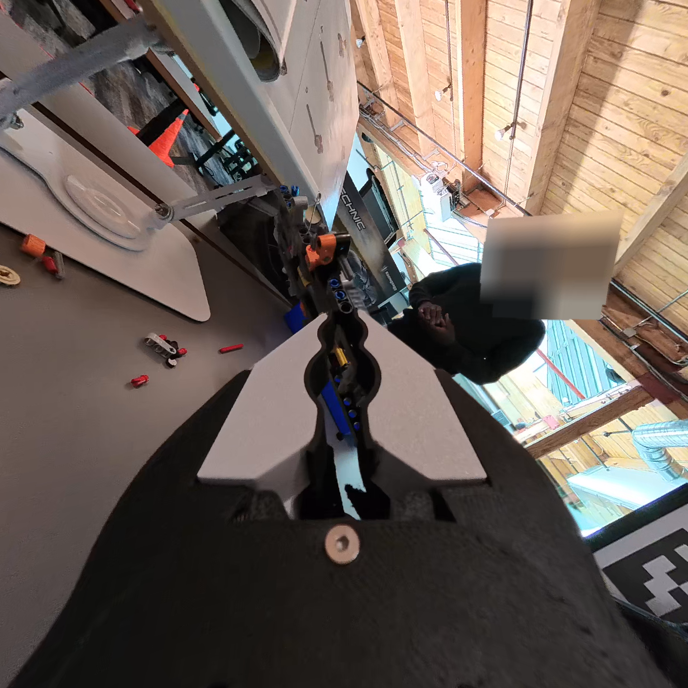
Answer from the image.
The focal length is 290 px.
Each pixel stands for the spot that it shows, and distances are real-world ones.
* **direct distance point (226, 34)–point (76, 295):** 185 mm
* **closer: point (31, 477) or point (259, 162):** Point (31, 477)
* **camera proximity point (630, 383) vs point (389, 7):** Point (630, 383)
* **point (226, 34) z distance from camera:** 162 mm
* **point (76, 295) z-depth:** 196 mm
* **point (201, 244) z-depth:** 428 mm
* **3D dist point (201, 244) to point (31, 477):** 374 mm
